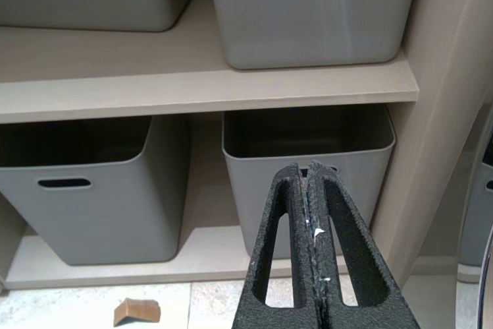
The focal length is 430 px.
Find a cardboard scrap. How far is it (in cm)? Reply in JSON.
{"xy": [134, 310], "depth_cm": 81.5}
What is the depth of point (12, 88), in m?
0.558
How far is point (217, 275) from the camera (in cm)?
84.5
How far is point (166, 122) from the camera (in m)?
0.759
